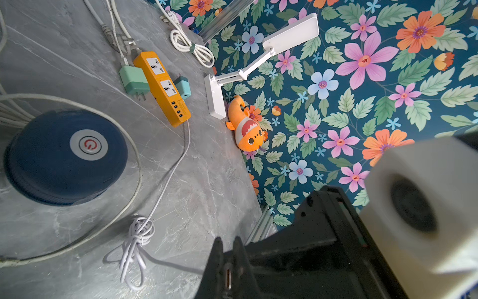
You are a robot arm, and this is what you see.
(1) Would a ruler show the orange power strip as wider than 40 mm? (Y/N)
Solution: Y
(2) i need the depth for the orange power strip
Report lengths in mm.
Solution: 372
